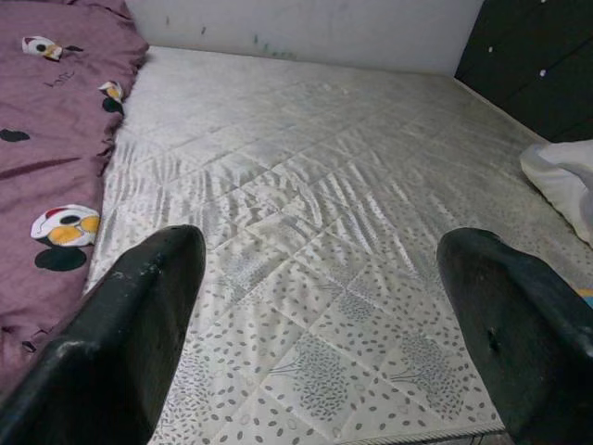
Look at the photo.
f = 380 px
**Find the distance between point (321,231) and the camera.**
about 66.0 centimetres

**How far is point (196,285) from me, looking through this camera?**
about 9.9 centimetres

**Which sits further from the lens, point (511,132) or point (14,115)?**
point (511,132)

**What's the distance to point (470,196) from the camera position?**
about 84.5 centimetres

